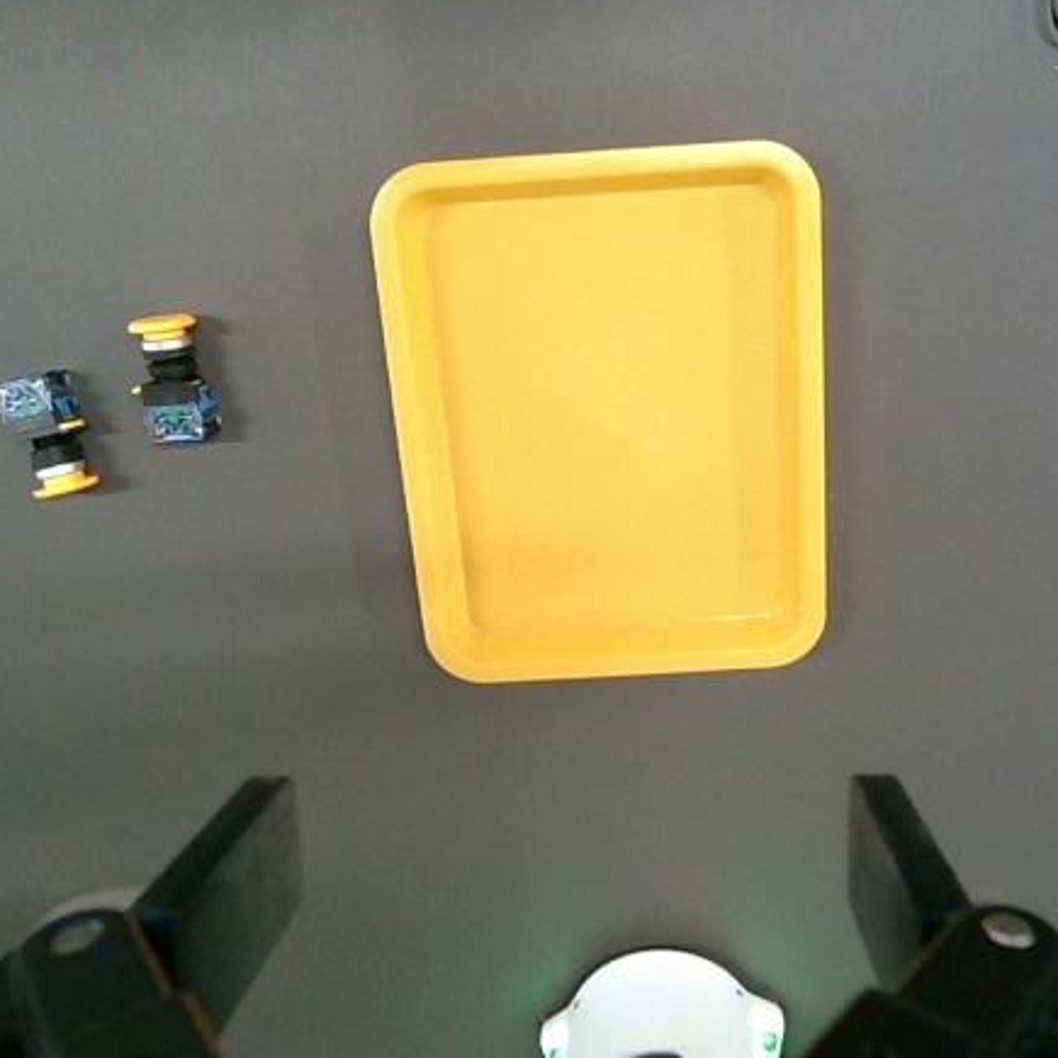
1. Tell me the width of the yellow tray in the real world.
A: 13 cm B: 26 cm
B
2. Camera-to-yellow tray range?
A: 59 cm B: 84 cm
A
